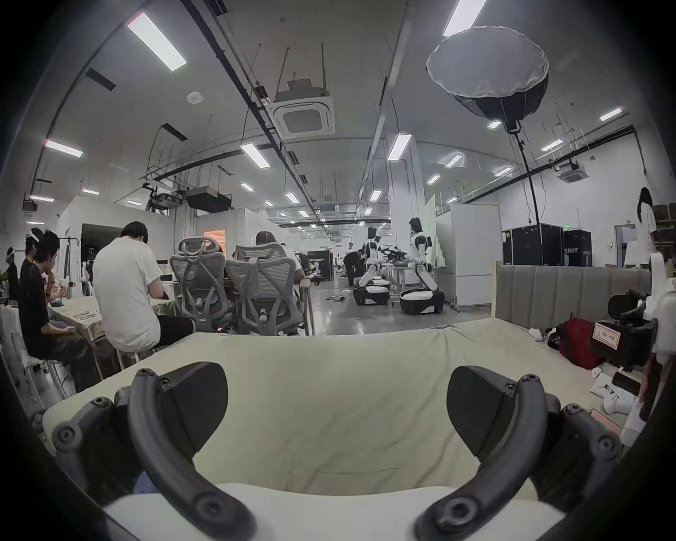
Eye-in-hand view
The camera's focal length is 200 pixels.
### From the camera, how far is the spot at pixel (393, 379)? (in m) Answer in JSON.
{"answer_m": 0.61}

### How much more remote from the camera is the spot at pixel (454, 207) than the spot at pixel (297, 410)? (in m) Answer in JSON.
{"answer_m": 2.36}

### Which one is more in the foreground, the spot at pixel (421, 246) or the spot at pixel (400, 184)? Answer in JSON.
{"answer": "spot at pixel (421, 246)"}

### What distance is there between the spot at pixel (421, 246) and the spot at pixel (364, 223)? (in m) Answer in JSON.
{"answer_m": 5.09}

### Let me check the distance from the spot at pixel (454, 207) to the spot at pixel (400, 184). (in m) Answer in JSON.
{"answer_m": 3.39}

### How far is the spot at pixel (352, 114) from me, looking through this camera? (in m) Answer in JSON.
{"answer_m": 4.39}

